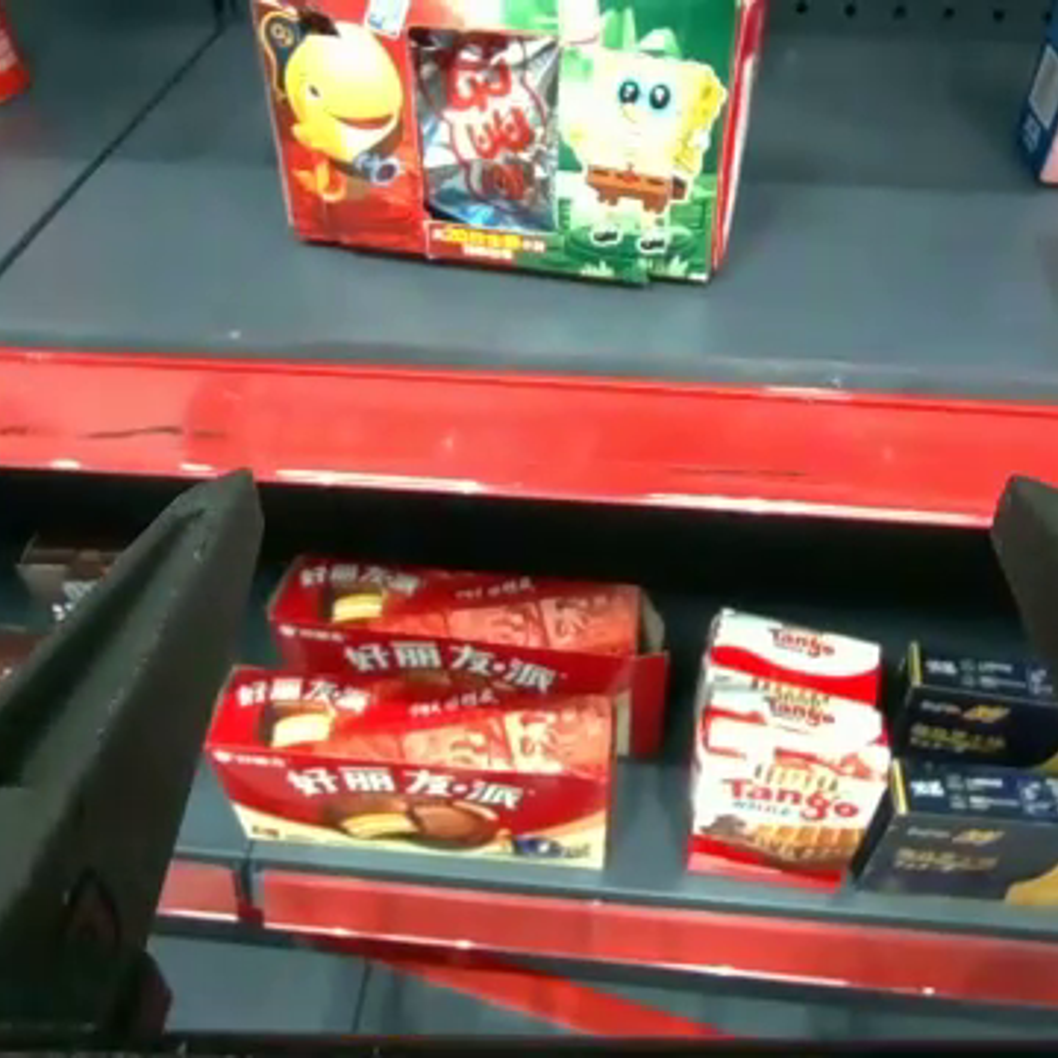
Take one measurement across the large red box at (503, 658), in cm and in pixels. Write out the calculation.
Real size: about 25.8 cm
Edges: (277, 636), (666, 674)
Apparent size = sqrt((666 - 277)^2 + (674 - 636)^2) = 391 px
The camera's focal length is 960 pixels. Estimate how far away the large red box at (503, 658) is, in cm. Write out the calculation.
Depth = focal length * real size / apparent size = 960 * 25.8 / 391 = 63.3 cm
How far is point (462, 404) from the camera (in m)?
0.336
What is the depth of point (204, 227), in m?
0.377
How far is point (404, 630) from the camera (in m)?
0.623
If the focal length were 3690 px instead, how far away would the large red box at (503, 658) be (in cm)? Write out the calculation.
Depth = focal length * real size / apparent size = 3690 * 25.8 / 391 = 243.5 cm
